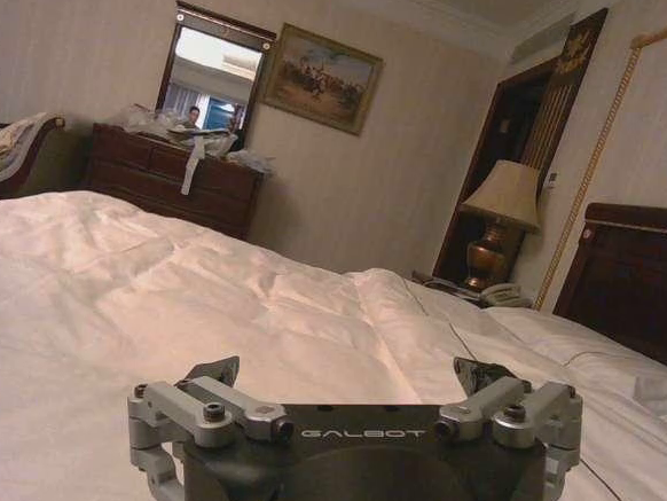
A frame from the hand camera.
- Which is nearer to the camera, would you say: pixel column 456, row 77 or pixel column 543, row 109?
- Pixel column 543, row 109
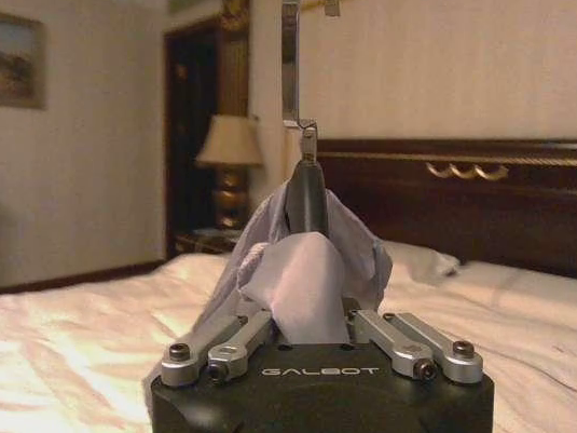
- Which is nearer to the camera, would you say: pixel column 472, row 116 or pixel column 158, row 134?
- Pixel column 472, row 116
